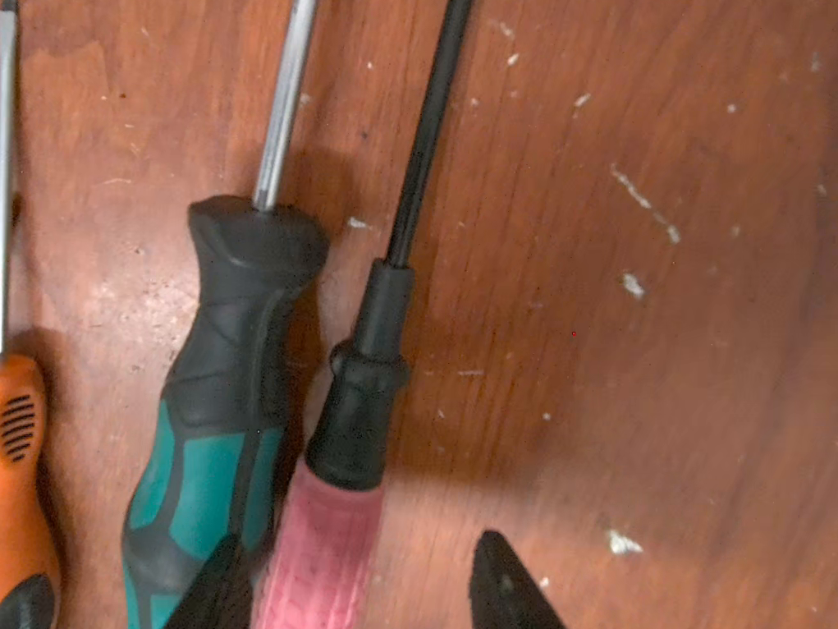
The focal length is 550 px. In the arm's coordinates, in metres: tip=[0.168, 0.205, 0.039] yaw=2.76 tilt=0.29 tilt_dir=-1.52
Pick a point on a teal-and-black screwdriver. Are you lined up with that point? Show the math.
Teal-and-black screwdriver: at (202, 478)
Where the gripper would land: (367, 509)
Error right in the image ≈ -0.030 m
Error up in the image ≈ 0.011 m
Image right, in the arm's axes = (cos(yaw), sin(yaw)) = (cos(2.76), sin(2.76)) = (-0.928, 0.372)
Image up, in the arm's axes = (-sin(yaw), cos(yaw)) = (-0.372, -0.928)
Move = error right × image right + error up × image up = -0.030 × (-0.928, 0.372) + 0.011 × (-0.372, -0.928) = (0.024, -0.021) m
Target = tip + move = (0.168, 0.205) + (0.024, -0.021) = (0.192, 0.184) m
Length of the move = √(0.024² + (-0.021)²) = 0.032 m
Lined up (within 0.02 m)? 0.032 ≥ 0.02, so no
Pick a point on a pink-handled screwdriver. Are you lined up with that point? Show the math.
Pink-handled screwdriver: at (313, 605)
Where the gripper would land: (367, 509)
Error right in the image ≈ -0.011 m
Error up in the image ≈ -0.018 m
Image right, in the arm's axes = (cos(yaw), sin(yaw)) = (cos(2.76), sin(2.76)) = (-0.928, 0.372)
Image up, in the arm's axes = (-sin(yaw), cos(yaw)) = (-0.372, -0.928)
Move = error right × image right + error up × image up = -0.011 × (-0.928, 0.372) + (-0.018) × (-0.372, -0.928) = (0.017, 0.013) m
Target = tip + move = (0.168, 0.205) + (0.017, 0.013) = (0.185, 0.218) m
Length of the move = √(0.017² + 0.013²) = 0.021 m
Lined up (within 0.02 m)? 0.021 ≥ 0.02, so no
